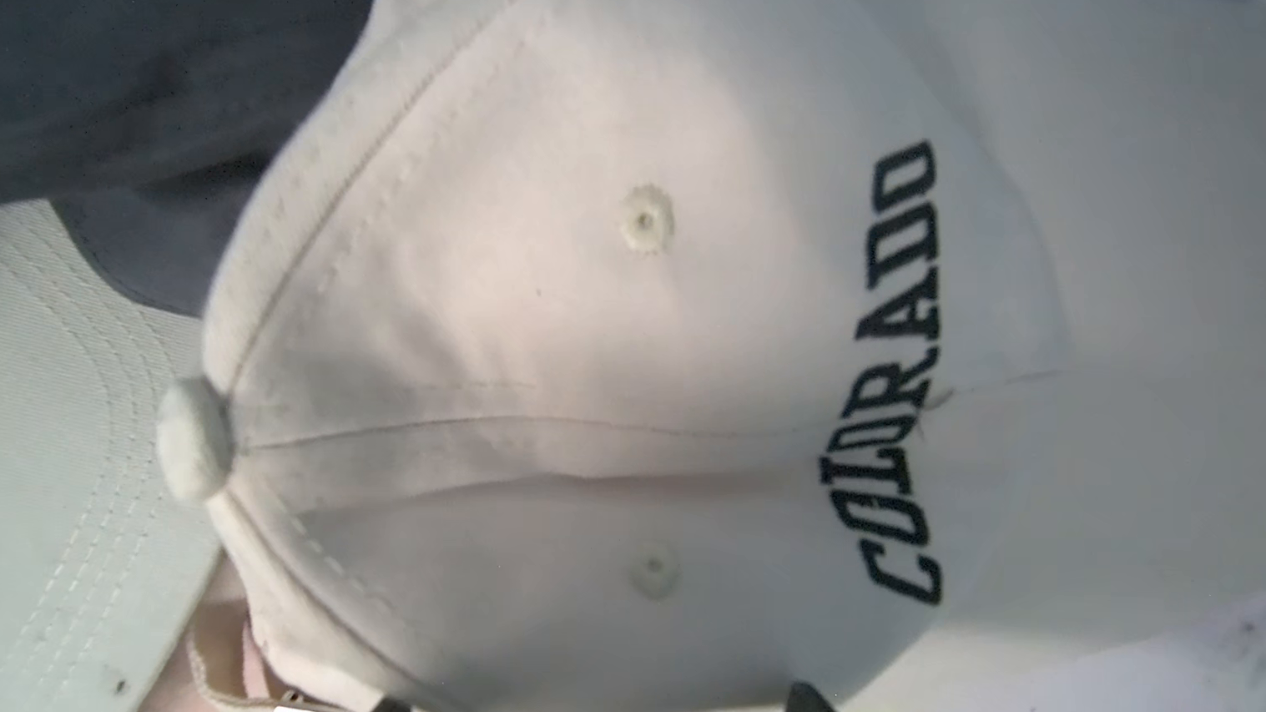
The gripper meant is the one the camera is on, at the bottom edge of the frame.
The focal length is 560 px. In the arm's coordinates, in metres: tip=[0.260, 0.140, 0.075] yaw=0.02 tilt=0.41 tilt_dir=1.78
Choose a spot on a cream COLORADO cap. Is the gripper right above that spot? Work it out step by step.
Cream COLORADO cap: at (557, 306)
Where the gripper would land: (603, 588)
Offset right in the picture ≈ -0.007 m
Offset up in the picture ≈ 0.063 m
Picture right, in the arm's axes = (cos(yaw), sin(yaw)) = (cos(0.02), sin(0.02)) = (1.000, 0.020)
Picture up, in the arm's axes = (-sin(yaw), cos(yaw)) = (-0.020, 1.000)
Move = offset right · picture right + offset up · picture up = -0.007 · (1.000, 0.020) + 0.063 · (-0.020, 1.000) = (-0.008, 0.063) m
New position = tip + move = (0.260, 0.140) + (-0.008, 0.063) = (0.252, 0.203) m
Distance to move = √((-0.008)² + 0.063²) = 0.064 m
Lined up (within 0.02 m)? 0.064 ≥ 0.02, so no
